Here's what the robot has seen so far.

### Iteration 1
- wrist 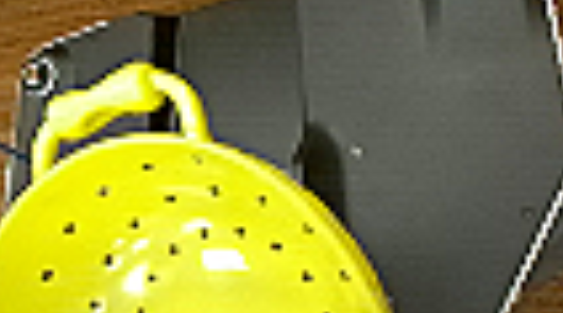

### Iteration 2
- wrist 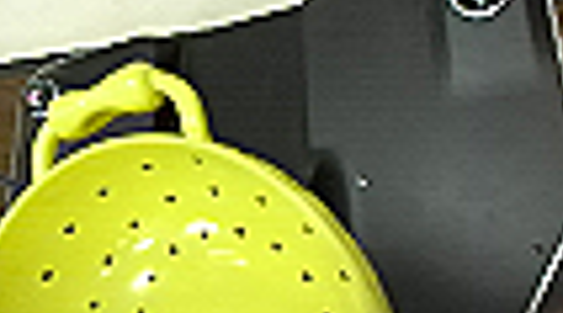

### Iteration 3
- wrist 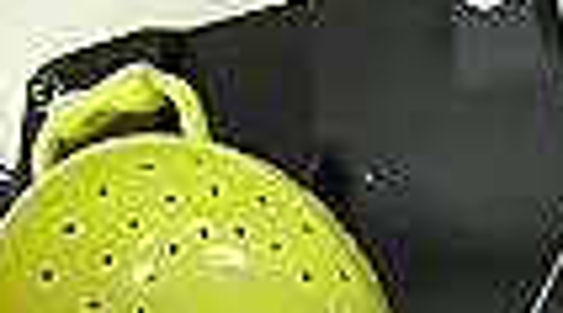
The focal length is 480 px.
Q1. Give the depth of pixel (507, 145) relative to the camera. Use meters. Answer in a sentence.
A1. The camera sees pixel (507, 145) at a depth of 0.391 meters.

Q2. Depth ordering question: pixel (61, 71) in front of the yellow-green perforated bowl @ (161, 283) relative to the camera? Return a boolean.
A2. false

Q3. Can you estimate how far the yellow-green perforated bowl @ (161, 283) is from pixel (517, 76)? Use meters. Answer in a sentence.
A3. The segment joining pixel (517, 76) and the yellow-green perforated bowl @ (161, 283) has a length of 0.354 meters.

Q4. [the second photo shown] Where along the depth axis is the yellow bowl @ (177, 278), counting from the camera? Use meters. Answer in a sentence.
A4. The range from the camera to the yellow bowl @ (177, 278) is 0.162 meters.

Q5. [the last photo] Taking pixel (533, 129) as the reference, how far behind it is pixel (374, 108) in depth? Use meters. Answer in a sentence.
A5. From the viewpoint, pixel (374, 108) is farther than pixel (533, 129) by approximately 0.059 meters.

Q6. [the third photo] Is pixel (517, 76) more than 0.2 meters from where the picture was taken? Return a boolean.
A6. true

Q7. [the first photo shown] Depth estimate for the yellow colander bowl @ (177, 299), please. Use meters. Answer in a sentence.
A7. From the lens, the yellow colander bowl @ (177, 299) is about 0.152 meters away.

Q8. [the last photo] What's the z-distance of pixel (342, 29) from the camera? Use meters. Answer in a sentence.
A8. From where the picture was taken, pixel (342, 29) is about 0.469 meters away.

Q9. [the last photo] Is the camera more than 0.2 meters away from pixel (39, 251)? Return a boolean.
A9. false

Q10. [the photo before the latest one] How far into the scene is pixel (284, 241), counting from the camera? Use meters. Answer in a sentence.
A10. The scene depth at pixel (284, 241) is 0.146 meters.

